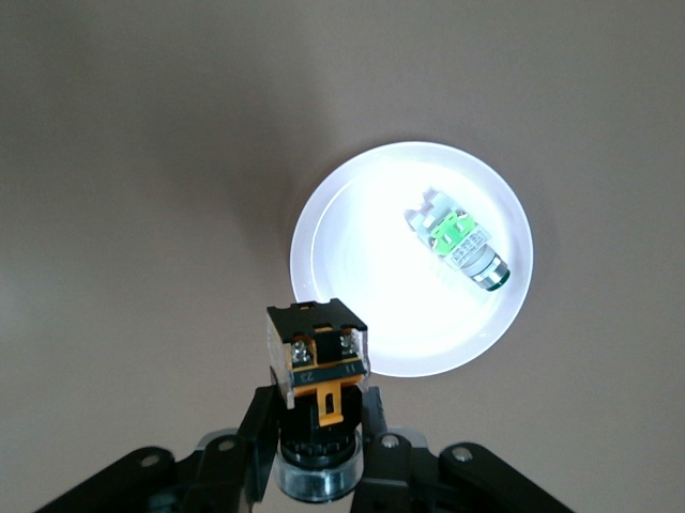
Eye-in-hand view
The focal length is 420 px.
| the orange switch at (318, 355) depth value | 13.1 cm |
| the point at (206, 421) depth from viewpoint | 36.4 cm |
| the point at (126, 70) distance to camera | 30.1 cm |
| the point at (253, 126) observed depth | 30.9 cm |
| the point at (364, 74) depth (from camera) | 30.0 cm |
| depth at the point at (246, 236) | 32.8 cm |
